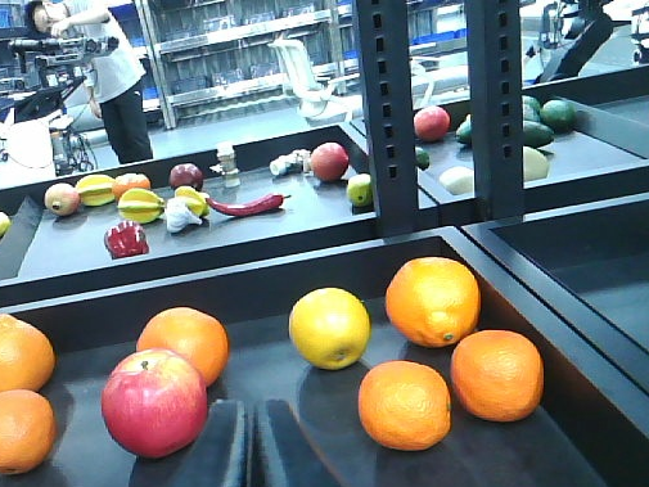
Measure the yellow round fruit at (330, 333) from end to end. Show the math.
Real size ≈ 8.3 cm
Endpoints: (330, 288), (330, 369)
Size in the image = 369 - 288 = 81 px
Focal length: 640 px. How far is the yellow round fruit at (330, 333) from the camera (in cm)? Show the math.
Depth = focal length · real size / size in the image = 640 · 8.3 / 81 = 65.6 cm
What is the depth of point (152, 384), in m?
0.550
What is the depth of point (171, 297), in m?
0.801
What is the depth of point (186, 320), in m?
0.656
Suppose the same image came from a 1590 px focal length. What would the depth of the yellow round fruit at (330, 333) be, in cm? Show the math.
Depth = focal length · real size / size in the image = 1590 · 8.3 / 81 = 162.9 cm
